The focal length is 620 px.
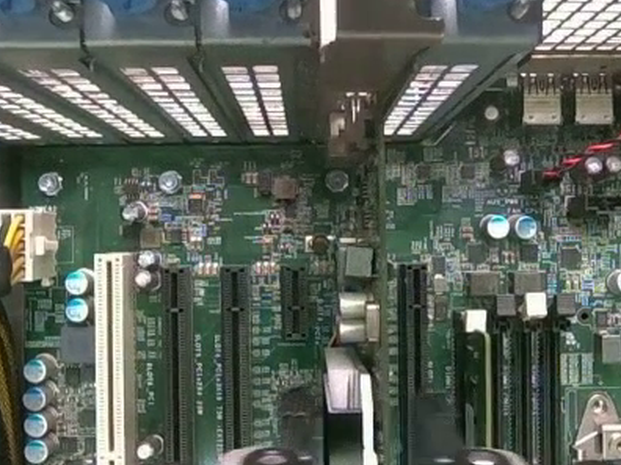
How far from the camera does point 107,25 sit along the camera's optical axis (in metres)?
0.111

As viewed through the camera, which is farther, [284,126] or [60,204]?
[60,204]

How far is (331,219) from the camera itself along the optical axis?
219mm

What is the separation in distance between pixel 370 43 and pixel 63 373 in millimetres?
166

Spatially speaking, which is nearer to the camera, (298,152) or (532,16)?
(532,16)

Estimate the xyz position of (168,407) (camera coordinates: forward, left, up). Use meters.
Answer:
(0.216, 0.049, -0.061)

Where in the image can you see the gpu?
(347,396)

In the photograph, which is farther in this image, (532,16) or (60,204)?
(60,204)

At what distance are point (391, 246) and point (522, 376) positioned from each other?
0.216 ft

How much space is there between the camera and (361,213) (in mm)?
220

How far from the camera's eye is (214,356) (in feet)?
0.715

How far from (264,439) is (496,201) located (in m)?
0.118

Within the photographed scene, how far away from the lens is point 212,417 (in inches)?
8.56

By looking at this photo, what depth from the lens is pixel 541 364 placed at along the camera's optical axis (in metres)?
0.216

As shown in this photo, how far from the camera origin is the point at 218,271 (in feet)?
0.717

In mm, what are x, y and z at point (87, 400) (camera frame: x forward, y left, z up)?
(217, 78, -59)

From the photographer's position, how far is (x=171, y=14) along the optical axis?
11.1 centimetres

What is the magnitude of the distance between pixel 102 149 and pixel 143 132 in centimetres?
3.0
